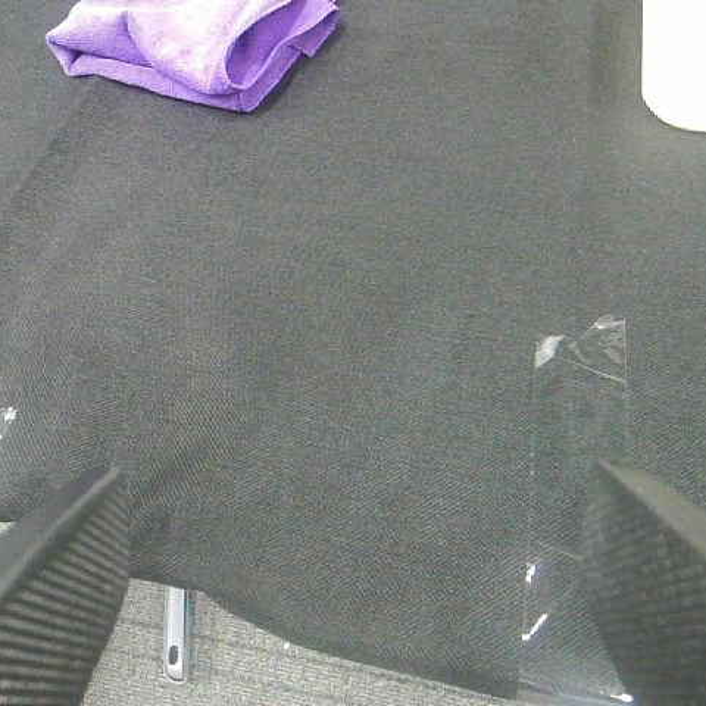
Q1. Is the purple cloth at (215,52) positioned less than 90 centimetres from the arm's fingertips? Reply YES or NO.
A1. YES

